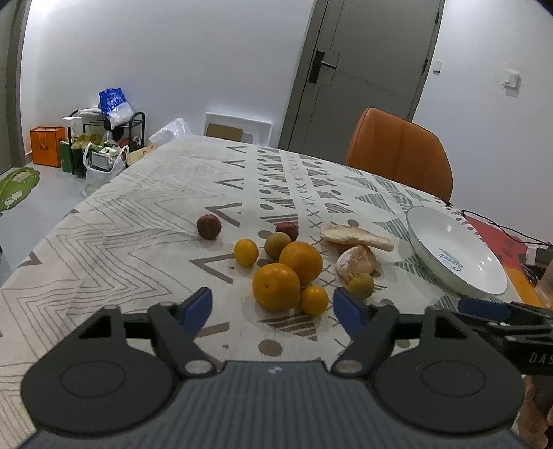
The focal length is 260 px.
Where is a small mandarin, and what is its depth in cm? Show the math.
Position in the image: (314, 300)
Opposite edges: (309, 315), (318, 286)
Size in pixels = √((318 − 309)² + (315 − 286)²) = 30 px
Physical size ≈ 2.6 cm
Depth = focal length × physical size / size in pixels = 260 × 2.6 / 30 = 22.5 cm
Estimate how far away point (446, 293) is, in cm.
27.3
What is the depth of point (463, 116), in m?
1.040
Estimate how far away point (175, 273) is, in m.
0.213
